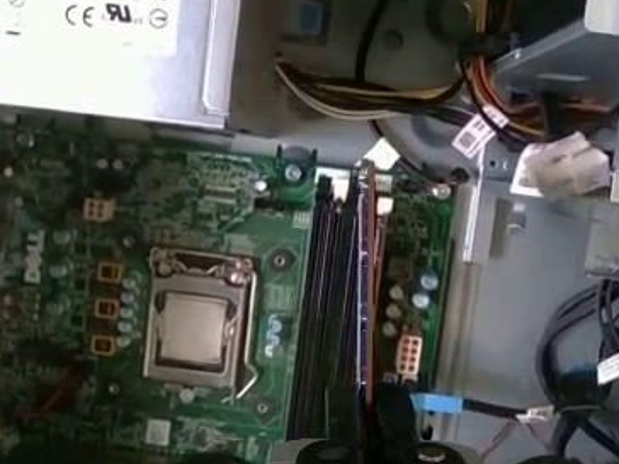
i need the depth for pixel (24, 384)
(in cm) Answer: 34.2
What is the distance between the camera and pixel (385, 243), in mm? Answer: 329
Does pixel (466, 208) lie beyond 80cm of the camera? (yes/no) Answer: No
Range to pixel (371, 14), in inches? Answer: 12.7
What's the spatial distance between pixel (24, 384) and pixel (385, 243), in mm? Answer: 195
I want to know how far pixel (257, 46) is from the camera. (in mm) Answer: 232
